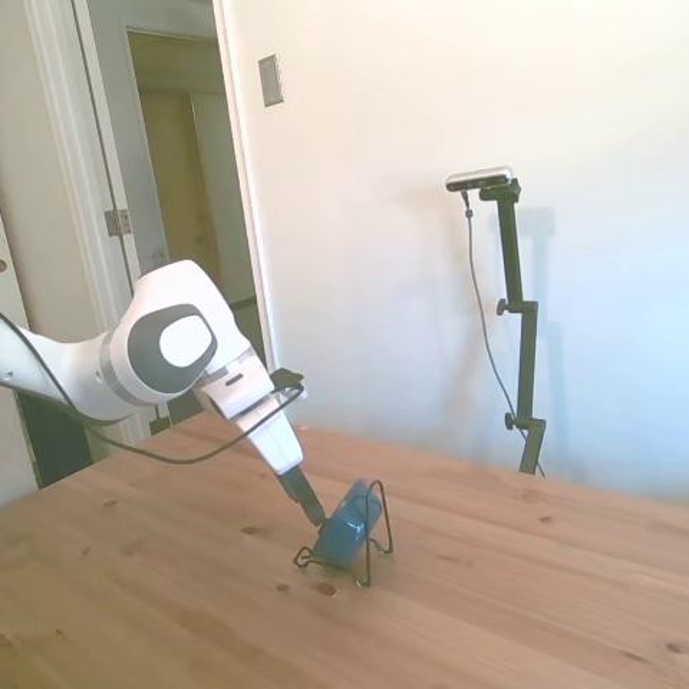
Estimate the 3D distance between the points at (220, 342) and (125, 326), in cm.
11.1
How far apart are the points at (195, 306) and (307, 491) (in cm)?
25.1
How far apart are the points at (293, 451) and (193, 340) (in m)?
0.159
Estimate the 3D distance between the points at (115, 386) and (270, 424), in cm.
16.4
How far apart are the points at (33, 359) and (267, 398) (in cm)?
24.5
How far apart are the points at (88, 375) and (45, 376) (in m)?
0.044
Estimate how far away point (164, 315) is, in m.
0.572
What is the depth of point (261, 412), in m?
0.603
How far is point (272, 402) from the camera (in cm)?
60.8
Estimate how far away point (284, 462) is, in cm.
60.2
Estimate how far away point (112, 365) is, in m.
0.560
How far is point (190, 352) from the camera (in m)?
0.575
